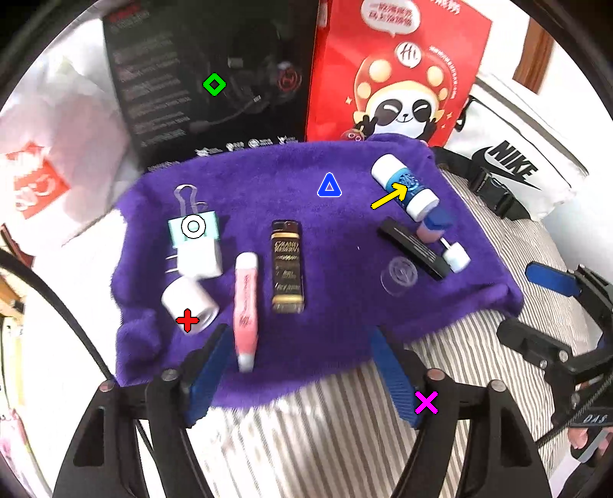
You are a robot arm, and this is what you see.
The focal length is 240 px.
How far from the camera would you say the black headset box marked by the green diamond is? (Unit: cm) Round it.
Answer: 17
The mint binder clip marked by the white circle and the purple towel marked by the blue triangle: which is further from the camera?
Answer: purple towel
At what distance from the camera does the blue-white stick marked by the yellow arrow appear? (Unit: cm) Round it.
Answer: 21
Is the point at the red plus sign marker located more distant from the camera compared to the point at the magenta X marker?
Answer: yes
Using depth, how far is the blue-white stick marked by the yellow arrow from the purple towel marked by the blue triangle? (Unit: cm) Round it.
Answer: 8
